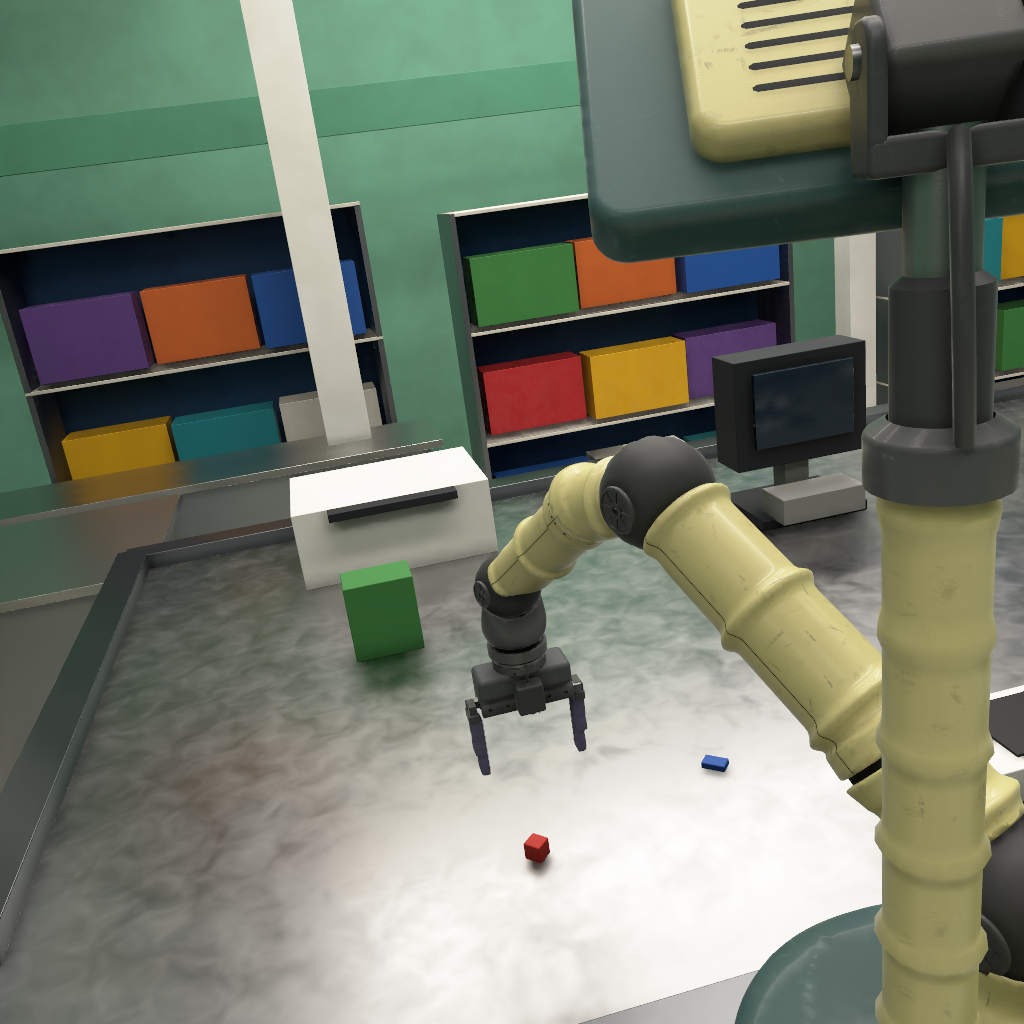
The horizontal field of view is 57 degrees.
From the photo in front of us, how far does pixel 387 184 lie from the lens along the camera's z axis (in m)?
5.405

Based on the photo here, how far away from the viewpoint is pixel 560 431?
4.459 m

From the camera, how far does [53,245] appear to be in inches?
144.20

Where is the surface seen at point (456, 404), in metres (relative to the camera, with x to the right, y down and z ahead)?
(-0.344, -0.667, 5.871)

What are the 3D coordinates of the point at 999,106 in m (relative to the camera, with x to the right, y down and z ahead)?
(0.175, -0.146, 0.340)

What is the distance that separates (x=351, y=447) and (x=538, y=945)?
2906mm

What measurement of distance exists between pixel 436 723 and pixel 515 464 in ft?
10.904

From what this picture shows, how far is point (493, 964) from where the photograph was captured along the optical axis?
1.046 m

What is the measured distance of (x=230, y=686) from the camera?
5.752 ft

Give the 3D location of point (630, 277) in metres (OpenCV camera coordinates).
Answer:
(0.550, -1.088, 4.393)

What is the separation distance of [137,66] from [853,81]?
5.512 metres

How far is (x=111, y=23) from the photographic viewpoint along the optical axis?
191.96 inches

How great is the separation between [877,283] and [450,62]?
2.628 meters

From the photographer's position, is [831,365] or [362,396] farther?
[362,396]

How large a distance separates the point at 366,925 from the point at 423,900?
73 millimetres

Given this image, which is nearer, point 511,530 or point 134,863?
point 134,863

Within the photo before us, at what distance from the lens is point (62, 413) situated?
4.157 metres

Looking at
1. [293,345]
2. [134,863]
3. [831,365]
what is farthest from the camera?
[293,345]

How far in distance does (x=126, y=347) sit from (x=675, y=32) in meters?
3.817

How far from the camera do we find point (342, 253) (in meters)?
4.226

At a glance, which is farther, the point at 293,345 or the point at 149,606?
the point at 293,345

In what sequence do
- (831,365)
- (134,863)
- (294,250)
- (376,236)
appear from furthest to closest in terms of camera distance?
(376,236), (294,250), (831,365), (134,863)

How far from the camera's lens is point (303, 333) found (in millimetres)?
3981
